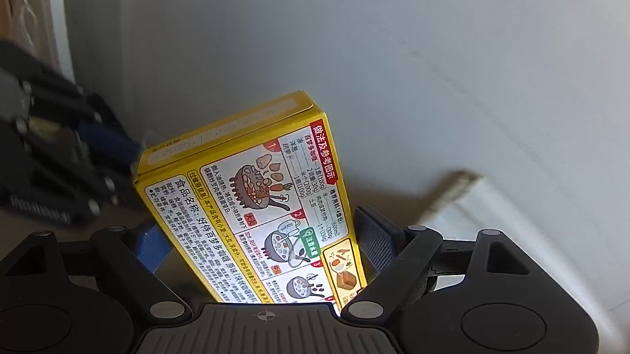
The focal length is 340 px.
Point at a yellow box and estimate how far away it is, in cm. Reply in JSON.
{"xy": [248, 195], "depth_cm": 10.7}
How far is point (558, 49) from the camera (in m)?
0.16
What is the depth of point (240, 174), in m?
0.10
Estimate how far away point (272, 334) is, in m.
0.05
